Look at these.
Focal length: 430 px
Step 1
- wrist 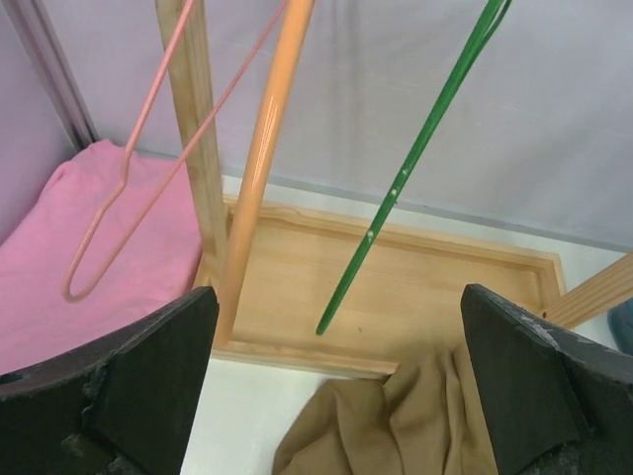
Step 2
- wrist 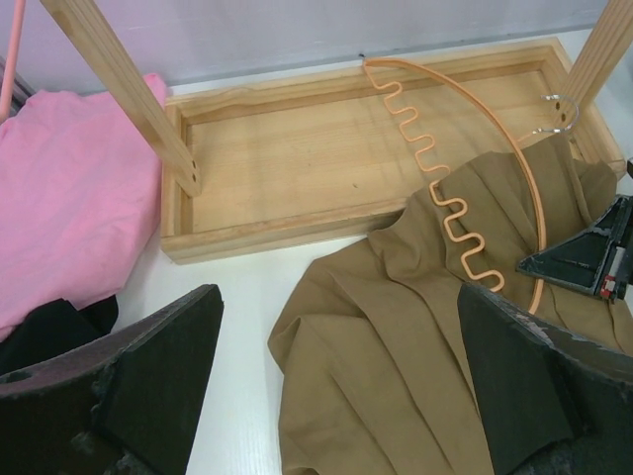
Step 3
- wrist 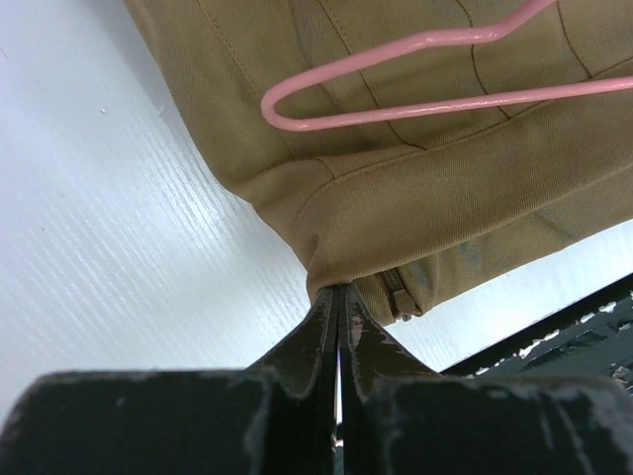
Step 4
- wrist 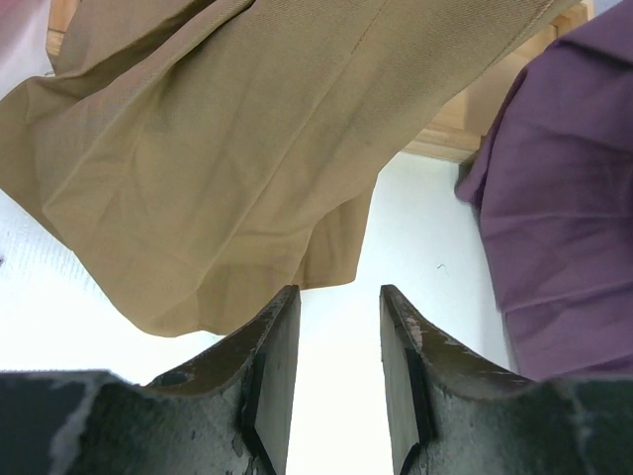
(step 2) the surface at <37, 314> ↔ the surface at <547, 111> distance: 66.6 cm
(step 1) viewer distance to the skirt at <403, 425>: 53.2 cm
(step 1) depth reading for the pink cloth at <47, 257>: 58.7 cm
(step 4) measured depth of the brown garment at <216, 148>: 23.1 cm
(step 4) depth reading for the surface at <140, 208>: 26.7 cm
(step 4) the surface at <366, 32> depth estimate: 16.6 cm
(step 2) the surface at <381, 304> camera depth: 45.2 cm
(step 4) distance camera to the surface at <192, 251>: 28.1 cm
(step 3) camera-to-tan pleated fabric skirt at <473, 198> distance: 16.1 cm
